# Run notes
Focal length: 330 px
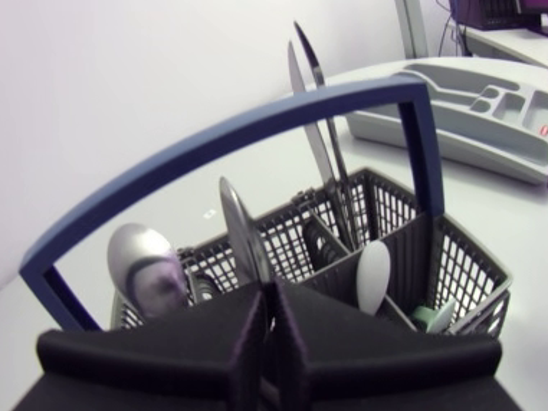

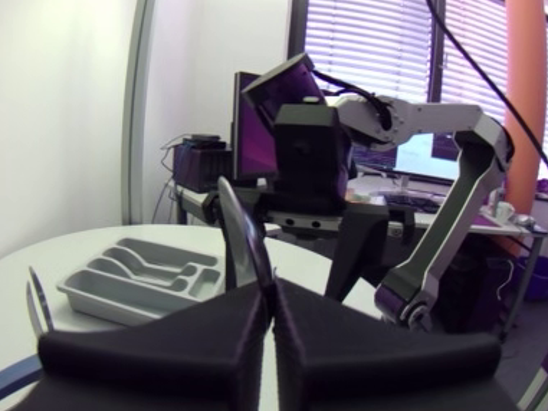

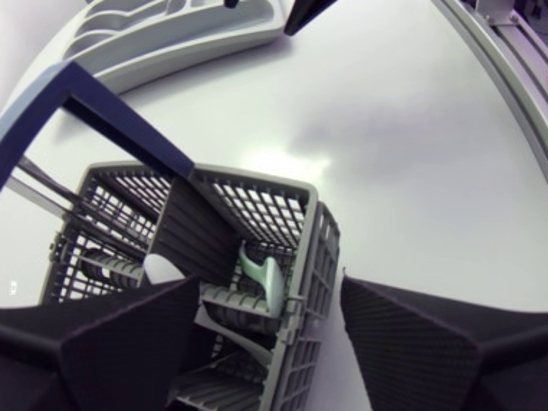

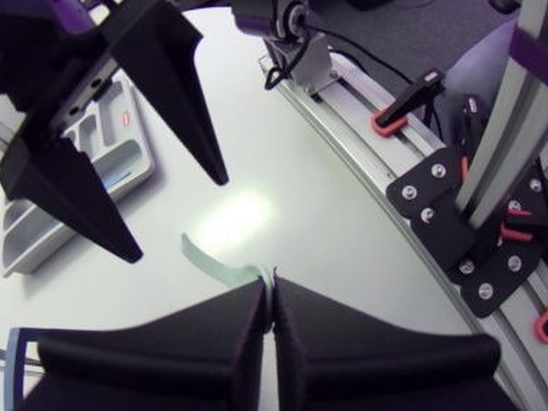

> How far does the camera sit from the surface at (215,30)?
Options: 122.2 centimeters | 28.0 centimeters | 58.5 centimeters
58.5 centimeters
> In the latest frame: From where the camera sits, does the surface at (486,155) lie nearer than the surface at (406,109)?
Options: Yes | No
Yes
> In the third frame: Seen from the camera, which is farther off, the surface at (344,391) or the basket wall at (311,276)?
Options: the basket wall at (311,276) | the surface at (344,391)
the surface at (344,391)
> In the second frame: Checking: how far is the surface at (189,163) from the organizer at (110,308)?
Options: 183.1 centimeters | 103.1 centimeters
103.1 centimeters
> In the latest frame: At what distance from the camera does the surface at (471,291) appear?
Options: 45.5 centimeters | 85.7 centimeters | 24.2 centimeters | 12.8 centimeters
24.2 centimeters
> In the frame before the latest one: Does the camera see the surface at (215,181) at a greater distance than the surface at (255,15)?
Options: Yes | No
No
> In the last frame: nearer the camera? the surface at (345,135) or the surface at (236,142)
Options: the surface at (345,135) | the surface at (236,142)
the surface at (345,135)
